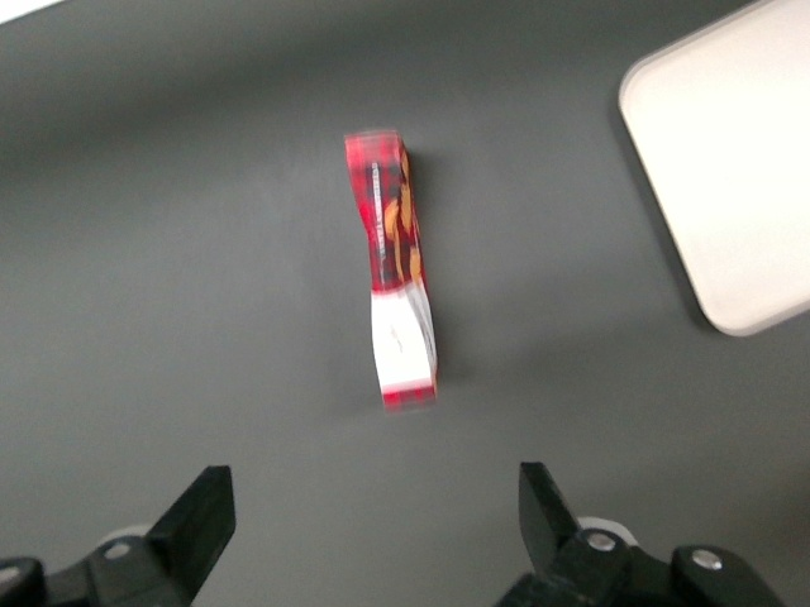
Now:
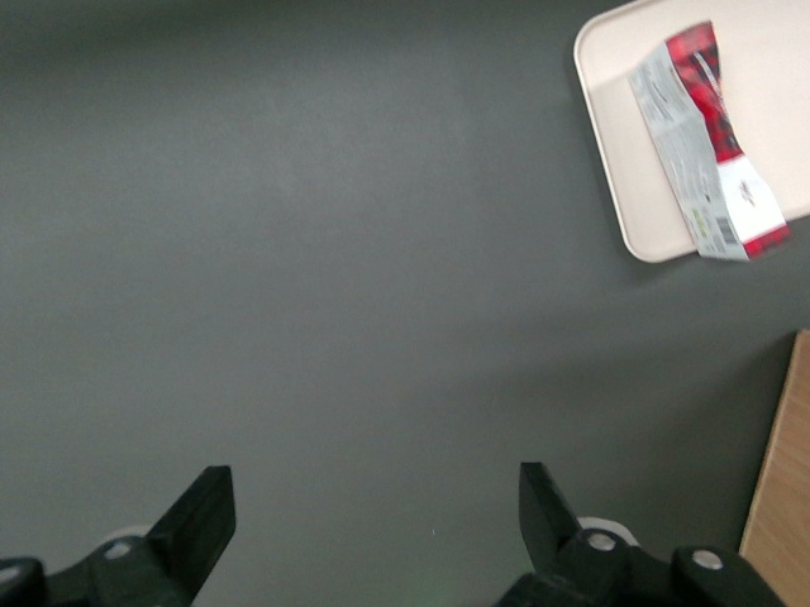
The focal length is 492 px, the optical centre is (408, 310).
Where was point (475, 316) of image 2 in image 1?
[541, 426]
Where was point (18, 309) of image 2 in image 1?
out of view
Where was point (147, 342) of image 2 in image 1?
[145, 501]
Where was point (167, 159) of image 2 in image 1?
[150, 284]
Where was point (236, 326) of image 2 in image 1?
[252, 471]
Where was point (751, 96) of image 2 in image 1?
out of view
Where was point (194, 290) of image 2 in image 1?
[197, 433]
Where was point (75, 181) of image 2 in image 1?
[39, 321]
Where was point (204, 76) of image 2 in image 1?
[186, 183]
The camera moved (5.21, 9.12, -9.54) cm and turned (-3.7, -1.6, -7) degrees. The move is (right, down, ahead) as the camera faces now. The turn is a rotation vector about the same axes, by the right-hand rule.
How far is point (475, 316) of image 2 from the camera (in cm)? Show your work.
In image 1: (541, 426)
Lens distortion: small
Corrected for the turn = (541, 426) rotated by (3.7, 1.6, 7) degrees = (541, 410)
Parallax in y = 410 - 316 = 94 px
Pixels from centre = 410 - 310 = 100 px
Depth = (focal length · move down - pixels from centre · move ahead) / parallax = (492 · 9.12 - 100 · (-9.54)) / 94 = (4487.04 - (-954)) / 94 = 5441.04 / 94 = 57.9 cm
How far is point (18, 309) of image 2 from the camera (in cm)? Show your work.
In image 1: out of view, so can't triangulate
Depth by eye ≈ 62.5 cm
